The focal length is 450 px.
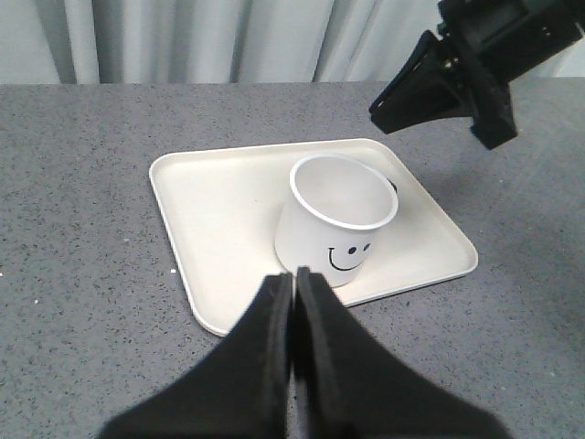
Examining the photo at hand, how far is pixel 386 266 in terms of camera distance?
0.440m

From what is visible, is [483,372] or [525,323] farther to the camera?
[525,323]

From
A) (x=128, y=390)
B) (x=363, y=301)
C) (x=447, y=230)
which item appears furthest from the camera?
(x=447, y=230)

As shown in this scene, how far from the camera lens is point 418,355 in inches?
14.89

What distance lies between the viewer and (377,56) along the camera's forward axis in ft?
2.377

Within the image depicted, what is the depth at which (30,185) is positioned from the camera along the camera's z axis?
16.14 inches

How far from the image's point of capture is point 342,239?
0.348 m

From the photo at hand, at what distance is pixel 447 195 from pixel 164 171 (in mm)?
339

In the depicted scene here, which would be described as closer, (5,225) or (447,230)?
(5,225)

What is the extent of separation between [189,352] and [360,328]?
273 millimetres

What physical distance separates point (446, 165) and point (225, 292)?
37.6 cm

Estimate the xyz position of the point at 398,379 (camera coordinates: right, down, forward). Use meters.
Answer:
(0.016, 0.028, 0.069)

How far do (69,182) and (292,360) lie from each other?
1.257 ft

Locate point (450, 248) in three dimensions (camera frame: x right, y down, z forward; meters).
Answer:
(0.168, 0.053, 0.483)

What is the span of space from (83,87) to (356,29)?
0.383 m

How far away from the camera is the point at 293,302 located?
117mm

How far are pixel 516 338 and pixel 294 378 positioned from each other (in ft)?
1.256

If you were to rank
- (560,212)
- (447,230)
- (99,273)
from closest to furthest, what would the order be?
1. (99,273)
2. (447,230)
3. (560,212)

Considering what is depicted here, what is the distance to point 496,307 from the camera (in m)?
0.440

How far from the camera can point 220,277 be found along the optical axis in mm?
383

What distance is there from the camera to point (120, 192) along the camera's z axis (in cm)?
43.0

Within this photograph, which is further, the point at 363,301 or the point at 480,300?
the point at 480,300

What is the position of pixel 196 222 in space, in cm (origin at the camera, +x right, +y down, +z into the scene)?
(-9.1, 2.2, 42.2)
